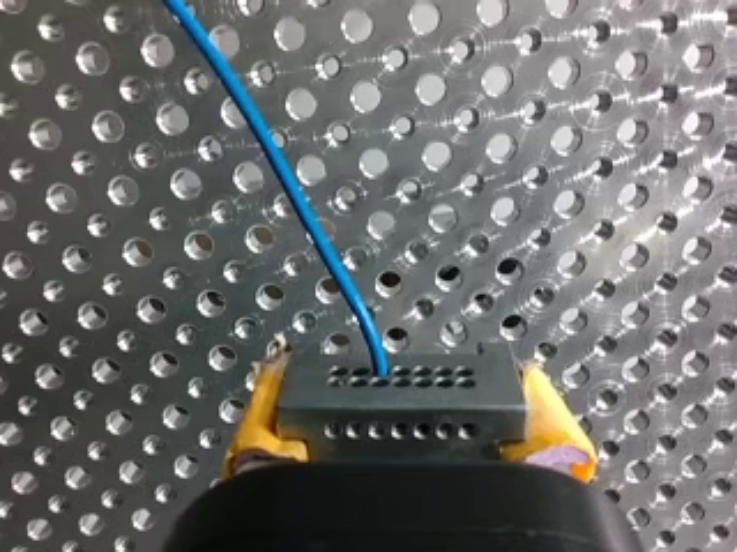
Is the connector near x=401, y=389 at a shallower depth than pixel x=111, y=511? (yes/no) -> yes
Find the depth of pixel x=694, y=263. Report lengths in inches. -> 8.9 in
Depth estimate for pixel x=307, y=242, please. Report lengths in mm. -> 227 mm
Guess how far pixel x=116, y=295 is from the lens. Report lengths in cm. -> 23.4 cm
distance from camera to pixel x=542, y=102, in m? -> 0.213 m
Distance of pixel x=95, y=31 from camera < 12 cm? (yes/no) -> no
